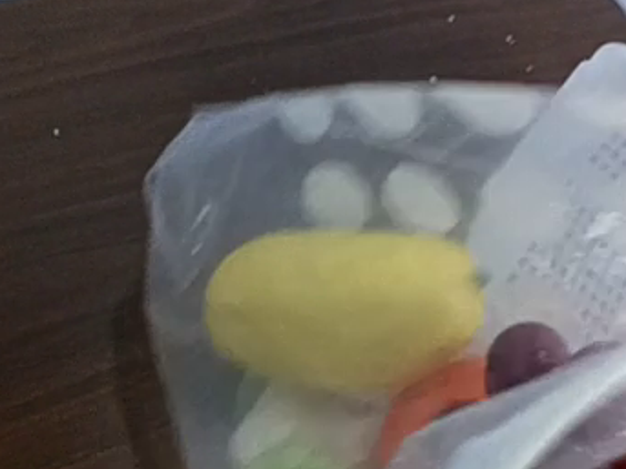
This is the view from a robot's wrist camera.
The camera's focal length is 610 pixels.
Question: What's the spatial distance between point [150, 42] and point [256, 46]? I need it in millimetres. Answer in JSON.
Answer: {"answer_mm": 77}

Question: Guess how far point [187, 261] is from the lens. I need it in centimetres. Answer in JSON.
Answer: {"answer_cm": 34.3}

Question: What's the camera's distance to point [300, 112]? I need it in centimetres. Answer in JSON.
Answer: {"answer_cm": 40.9}

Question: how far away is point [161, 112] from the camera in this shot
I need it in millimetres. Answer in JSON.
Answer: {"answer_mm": 388}

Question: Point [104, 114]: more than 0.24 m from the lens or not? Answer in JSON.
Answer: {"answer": true}

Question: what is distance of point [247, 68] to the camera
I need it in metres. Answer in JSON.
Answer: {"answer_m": 0.423}

